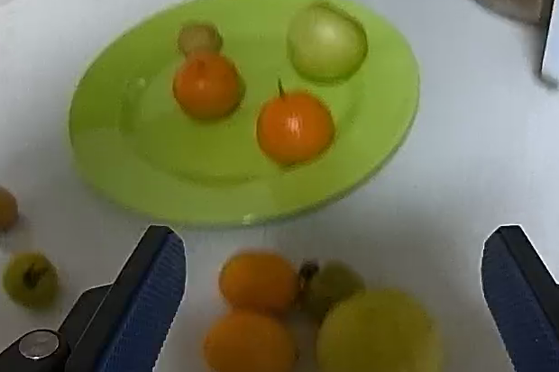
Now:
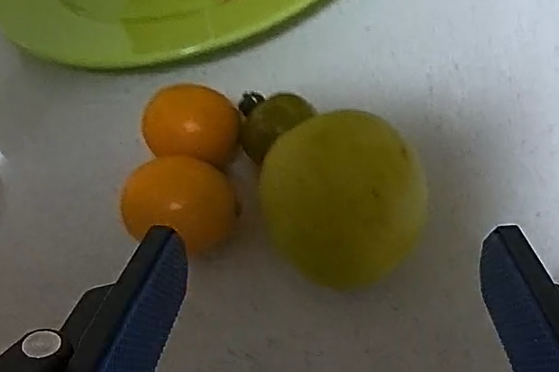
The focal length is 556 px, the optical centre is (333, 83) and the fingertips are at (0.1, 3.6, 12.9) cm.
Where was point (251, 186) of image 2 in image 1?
[308, 339]
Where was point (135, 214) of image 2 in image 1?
[215, 355]
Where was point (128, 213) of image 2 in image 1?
[209, 354]
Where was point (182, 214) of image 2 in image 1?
[252, 357]
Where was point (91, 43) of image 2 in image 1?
[163, 196]
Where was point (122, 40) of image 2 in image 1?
[191, 196]
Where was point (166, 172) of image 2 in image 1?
[240, 324]
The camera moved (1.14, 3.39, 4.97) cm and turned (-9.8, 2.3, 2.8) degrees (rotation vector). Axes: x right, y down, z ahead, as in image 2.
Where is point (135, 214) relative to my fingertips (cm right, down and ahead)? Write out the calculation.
Match in image 1: (215, 355)
Lens distortion: large, but it mostly cancels out here
With the camera's turn undone = (215, 355) rotated by (9.8, -2.3, -2.8) degrees = (210, 253)
Parallax in x = 210 − 135 = 75 px
Pixels from centre = 210 − 333 = -123 px
Depth = (focal length × move right − pixels from centre × move ahead) ÷ parallax = (556 × 1.14 − (-123) × 4.97) ÷ 75 = (633.84 − (-611.31)) ÷ 75 = 1245.15 ÷ 75 = 16.6 cm
Right of the camera ≈ -6.3 cm
Down from the camera ≈ 4.1 cm
Offset = (right, down, depth) − fingertips = (-6.3, 4.1, 16.6) − (0.1, 3.6, 12.9) = (-6.4, 0.5, 3.7) cm
If I closed now, would that point be between the fingertips? no
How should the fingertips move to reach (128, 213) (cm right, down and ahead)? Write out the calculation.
Match in image 1: (209, 354)
Lens distortion: large, but it mostly cancels out here
With the camera's turn undone = (209, 354) rotated by (9.8, -2.3, -2.8) degrees = (205, 252)
Parallax in x = 205 − 128 = 77 px
Pixels from centre = 205 − 333 = -128 px
Depth = (focal length × move right − pixels from centre × move ahead) ÷ parallax = (556 × 1.14 − (-128) × 4.97) ÷ 77 = (633.84 − (-636.16)) ÷ 77 = 1270 ÷ 77 = 16.5 cm
Right of the camera ≈ -6.5 cm
Down from the camera ≈ 4.1 cm
Offset = (right, down, depth) − fingertips = (-6.5, 4.1, 16.5) − (0.1, 3.6, 12.9) = (-6.6, 0.5, 3.6) cm
If I closed now, would that point be between the fingertips? no
